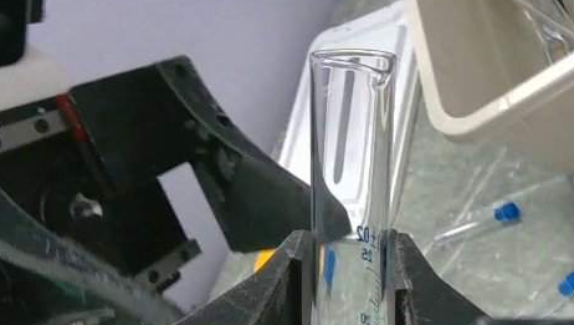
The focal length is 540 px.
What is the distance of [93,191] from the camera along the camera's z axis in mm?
245

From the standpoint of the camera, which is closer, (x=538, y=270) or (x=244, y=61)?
(x=538, y=270)

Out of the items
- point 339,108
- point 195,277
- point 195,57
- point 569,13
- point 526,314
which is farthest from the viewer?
point 195,277

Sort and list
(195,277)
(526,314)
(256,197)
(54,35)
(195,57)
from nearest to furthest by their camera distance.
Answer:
1. (256,197)
2. (526,314)
3. (54,35)
4. (195,57)
5. (195,277)

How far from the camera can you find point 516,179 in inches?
16.92

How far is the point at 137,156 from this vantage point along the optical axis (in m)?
0.253

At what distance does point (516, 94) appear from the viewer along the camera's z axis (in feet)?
0.930

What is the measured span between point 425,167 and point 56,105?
0.366 meters

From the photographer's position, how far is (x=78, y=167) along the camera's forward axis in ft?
0.801

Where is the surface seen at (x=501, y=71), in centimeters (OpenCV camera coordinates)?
(17.5, -7.5, 42.1)

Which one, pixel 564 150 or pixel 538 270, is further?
pixel 538 270

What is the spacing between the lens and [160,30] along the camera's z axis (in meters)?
0.692

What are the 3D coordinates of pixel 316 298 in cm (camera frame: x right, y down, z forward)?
(0.8, 3.4, 13.7)

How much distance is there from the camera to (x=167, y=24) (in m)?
0.694

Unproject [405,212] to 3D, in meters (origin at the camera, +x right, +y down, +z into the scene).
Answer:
(0.117, 0.049, 0.518)

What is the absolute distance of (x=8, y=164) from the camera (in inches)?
8.78

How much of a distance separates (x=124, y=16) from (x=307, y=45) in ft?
0.822

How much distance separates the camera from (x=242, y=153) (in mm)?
248

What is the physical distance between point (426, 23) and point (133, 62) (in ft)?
1.361

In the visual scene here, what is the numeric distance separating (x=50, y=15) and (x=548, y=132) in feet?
1.772

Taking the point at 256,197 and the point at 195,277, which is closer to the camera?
the point at 256,197

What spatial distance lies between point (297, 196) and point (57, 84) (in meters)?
0.110

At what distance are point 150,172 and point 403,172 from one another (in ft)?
1.103
